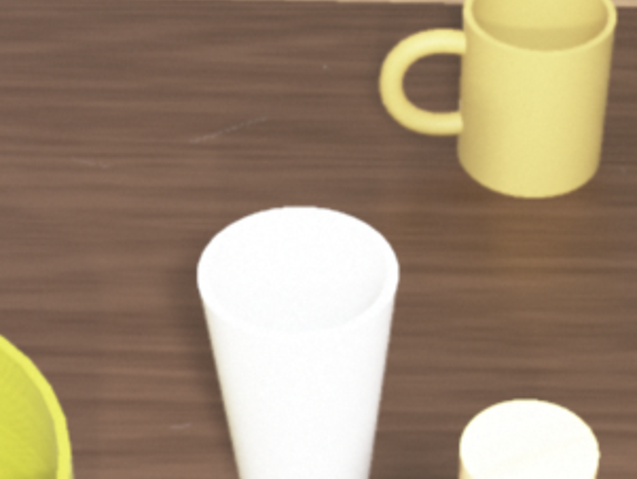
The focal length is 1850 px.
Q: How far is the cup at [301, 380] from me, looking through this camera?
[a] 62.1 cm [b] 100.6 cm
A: a
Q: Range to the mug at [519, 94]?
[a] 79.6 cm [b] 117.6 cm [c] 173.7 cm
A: a
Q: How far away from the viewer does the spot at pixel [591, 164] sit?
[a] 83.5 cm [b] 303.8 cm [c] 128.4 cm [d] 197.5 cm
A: a
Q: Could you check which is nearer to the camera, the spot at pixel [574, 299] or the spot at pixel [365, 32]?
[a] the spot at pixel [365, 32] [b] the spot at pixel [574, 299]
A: b
